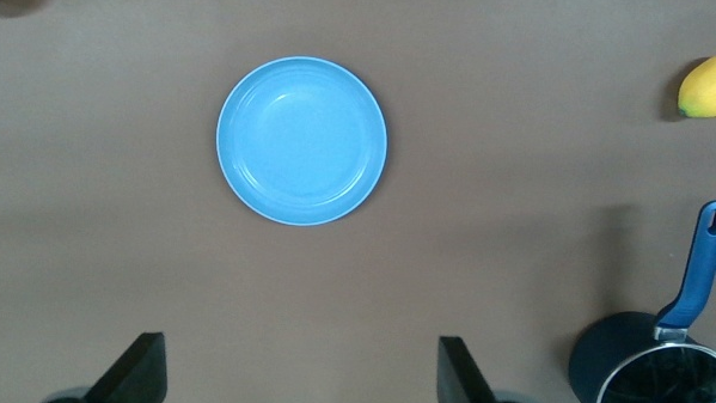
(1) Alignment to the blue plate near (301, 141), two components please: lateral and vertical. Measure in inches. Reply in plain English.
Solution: Translate 1 inch to the left and 2 inches up.
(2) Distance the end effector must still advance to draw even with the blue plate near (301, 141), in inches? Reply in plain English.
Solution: 16 inches along the approach axis.
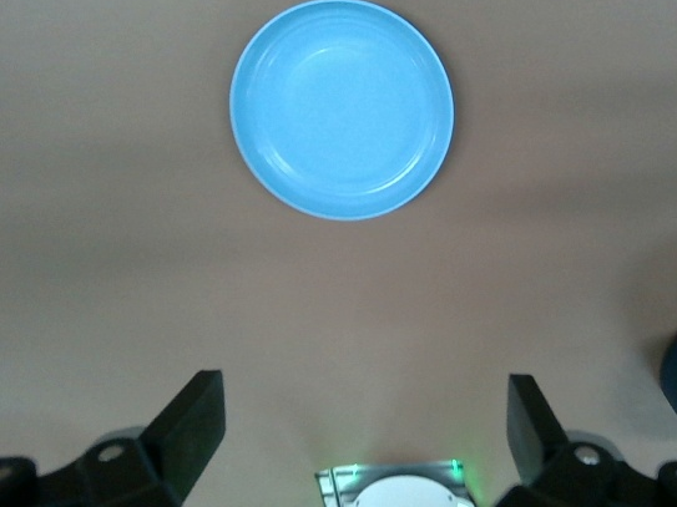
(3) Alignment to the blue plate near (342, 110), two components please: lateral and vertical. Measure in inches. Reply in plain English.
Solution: Translate 2 inches to the left and 5 inches up.
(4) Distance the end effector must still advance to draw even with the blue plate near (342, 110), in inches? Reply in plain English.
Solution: 12 inches along the approach axis.
